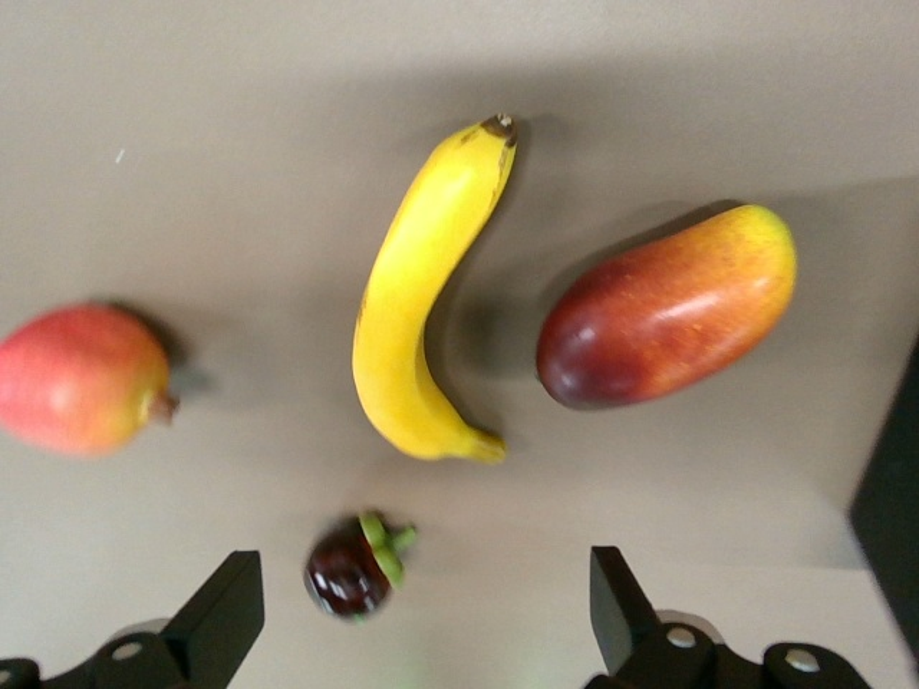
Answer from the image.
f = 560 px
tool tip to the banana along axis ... 0.091 m
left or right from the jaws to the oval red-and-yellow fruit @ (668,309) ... right
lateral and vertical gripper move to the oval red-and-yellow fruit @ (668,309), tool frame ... 0.092 m to the right, then 0.073 m up
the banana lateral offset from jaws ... 0.009 m to the left
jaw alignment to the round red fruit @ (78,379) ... 0.179 m to the left, then 0.039 m up
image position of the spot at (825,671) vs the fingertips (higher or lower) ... lower
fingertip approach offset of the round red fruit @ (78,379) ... 0.109 m
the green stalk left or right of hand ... left
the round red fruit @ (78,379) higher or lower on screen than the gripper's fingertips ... higher
